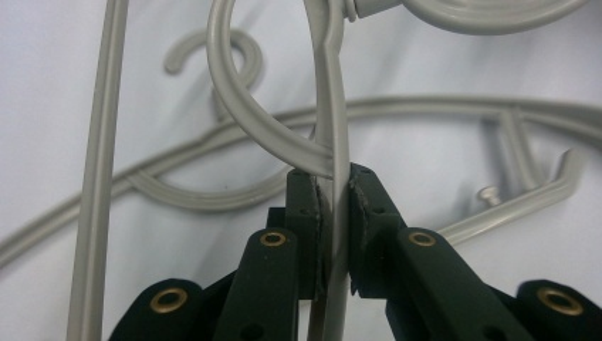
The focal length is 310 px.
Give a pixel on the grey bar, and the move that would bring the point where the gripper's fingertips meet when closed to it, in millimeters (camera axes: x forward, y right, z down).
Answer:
(334, 128), offset (-16, 1, -21)

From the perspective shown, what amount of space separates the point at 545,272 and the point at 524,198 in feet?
0.131

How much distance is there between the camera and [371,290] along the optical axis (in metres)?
0.077

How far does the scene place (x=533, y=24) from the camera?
11.1cm

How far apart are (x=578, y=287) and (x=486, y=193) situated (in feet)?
0.203

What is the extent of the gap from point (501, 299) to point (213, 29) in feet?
0.389

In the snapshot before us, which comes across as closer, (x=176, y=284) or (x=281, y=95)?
(x=176, y=284)

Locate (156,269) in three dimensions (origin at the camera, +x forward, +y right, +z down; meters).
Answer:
(0.161, -0.076, 0.052)

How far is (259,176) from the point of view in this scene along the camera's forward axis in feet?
0.589

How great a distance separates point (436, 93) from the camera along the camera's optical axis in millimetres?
201

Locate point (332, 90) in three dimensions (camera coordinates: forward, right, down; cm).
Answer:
(10.1, 1.0, -2.6)

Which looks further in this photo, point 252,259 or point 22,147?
point 22,147

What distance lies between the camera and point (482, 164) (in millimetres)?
181

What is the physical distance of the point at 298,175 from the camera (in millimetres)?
99

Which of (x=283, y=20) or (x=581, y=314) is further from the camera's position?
(x=283, y=20)

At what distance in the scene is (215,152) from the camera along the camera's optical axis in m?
0.185

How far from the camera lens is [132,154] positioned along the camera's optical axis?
0.615ft

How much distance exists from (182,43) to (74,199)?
0.124 meters
